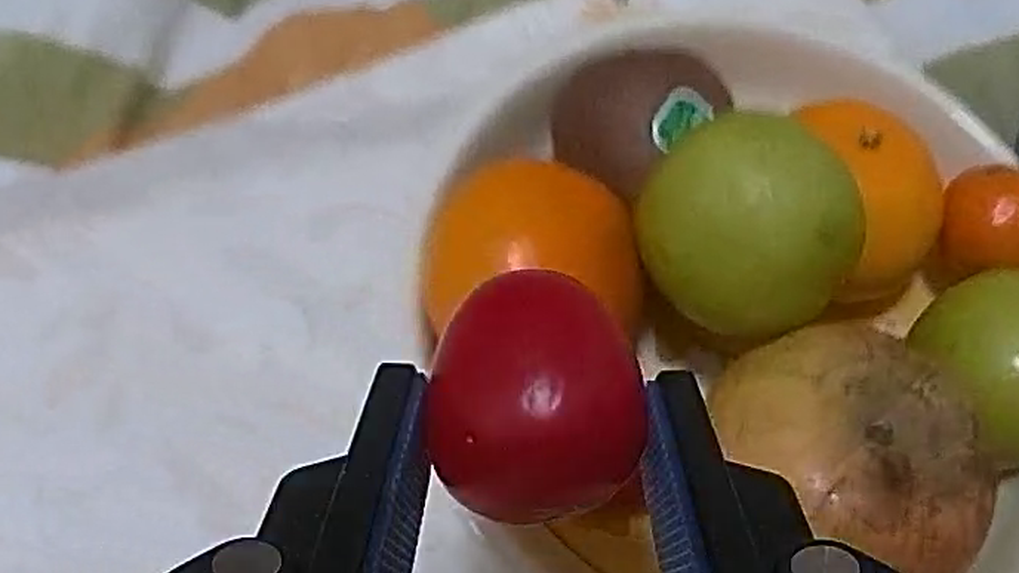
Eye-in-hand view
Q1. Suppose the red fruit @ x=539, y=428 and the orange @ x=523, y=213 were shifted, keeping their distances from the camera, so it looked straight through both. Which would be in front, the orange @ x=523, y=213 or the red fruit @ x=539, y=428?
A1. The red fruit.

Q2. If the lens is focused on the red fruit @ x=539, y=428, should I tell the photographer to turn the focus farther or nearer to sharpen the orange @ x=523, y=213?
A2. Farther.

